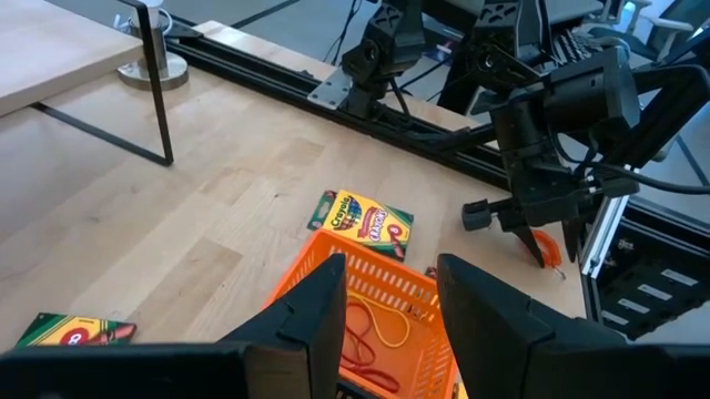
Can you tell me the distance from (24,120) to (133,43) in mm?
232

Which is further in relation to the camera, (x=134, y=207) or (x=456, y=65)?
(x=456, y=65)

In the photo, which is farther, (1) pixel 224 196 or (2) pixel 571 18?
(2) pixel 571 18

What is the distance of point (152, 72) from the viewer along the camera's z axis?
34.6cm

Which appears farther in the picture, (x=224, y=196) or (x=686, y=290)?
(x=686, y=290)

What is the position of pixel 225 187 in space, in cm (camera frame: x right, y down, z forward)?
(-15.6, -1.8, 42.4)

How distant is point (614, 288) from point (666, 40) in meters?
3.22

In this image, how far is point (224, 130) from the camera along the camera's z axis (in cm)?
49.9

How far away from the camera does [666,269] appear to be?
0.52 m

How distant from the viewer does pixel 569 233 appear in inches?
16.40

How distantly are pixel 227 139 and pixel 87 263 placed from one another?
228 mm

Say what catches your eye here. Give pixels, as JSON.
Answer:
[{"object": "orange mesh tray", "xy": [382, 290]}]

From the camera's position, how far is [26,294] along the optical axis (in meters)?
0.29

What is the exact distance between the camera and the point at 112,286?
0.31 meters

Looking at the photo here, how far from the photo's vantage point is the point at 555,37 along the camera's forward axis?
34.84 inches

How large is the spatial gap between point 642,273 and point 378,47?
51.6 cm

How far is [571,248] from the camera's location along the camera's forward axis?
1.409 feet

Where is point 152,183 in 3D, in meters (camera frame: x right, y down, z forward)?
(-0.233, -0.022, 0.405)
